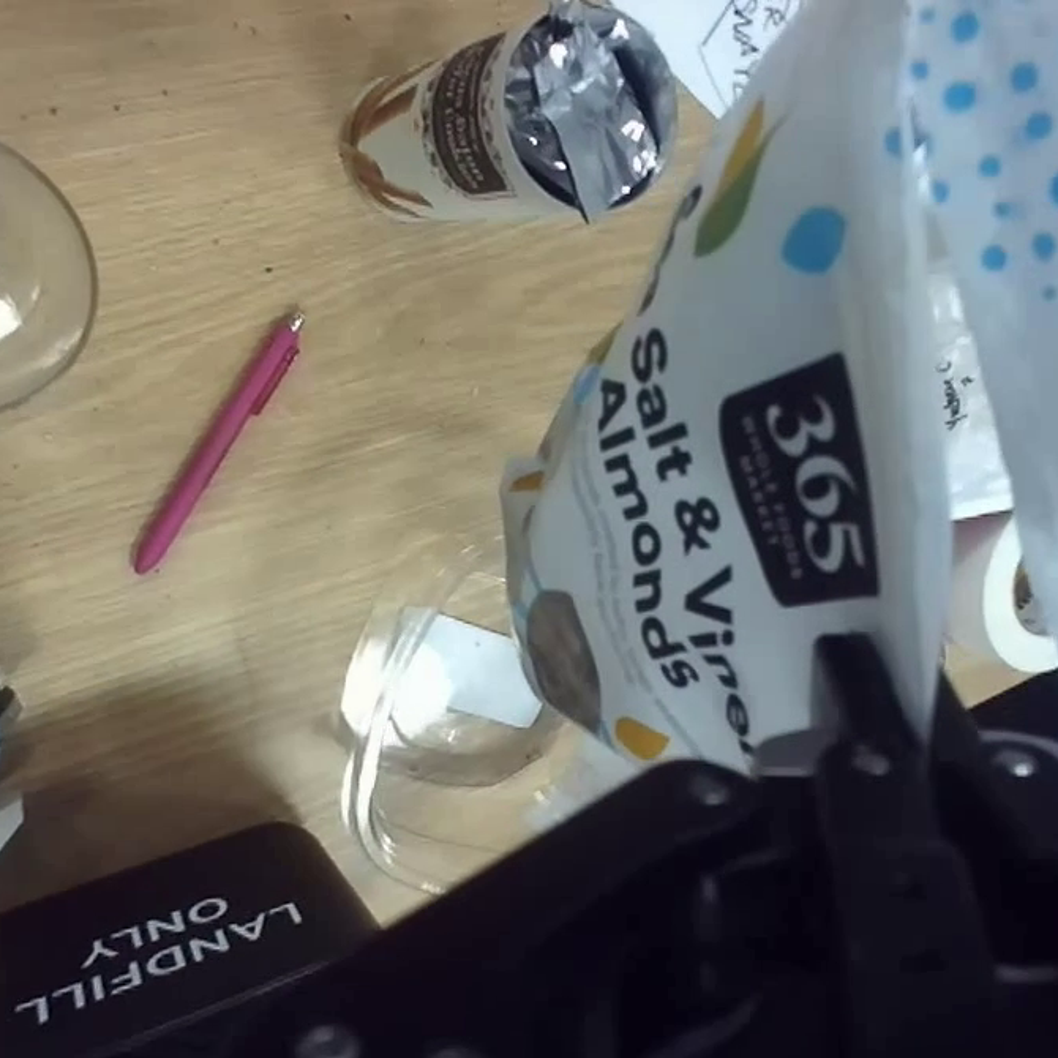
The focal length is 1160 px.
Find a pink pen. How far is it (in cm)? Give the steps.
Position in the image: (270, 365)
Edges: (134, 569), (303, 315)
Size in the image = √((303 - 134)² + (569 - 315)²) = 305 px
Actual size ≈ 14.1 cm
Distance from the camera = focal length · actual size / size in the image = 1160 · 14.1 / 305 = 53.6 cm
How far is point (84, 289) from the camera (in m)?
0.327
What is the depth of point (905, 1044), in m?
0.077
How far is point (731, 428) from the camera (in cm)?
17.2
